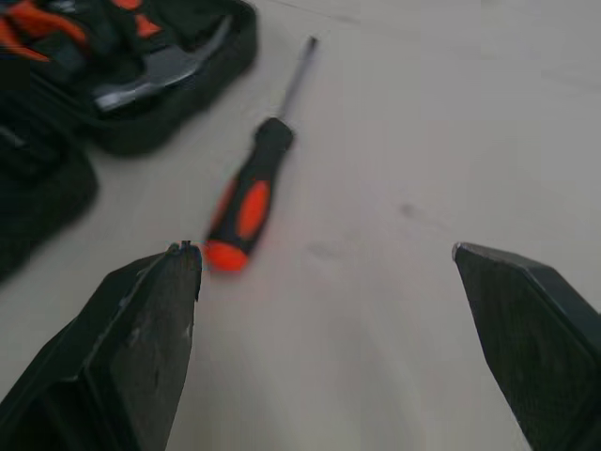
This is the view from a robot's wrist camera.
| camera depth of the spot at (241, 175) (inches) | 7.8 |
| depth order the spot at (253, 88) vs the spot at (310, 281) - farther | spot at (253, 88) |
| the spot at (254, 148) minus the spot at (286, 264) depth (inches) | 1.3 |
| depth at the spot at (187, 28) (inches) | 10.1 |
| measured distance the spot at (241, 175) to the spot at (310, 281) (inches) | 2.7 |
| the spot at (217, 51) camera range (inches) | 9.6 |
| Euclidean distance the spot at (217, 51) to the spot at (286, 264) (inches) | 6.2 |
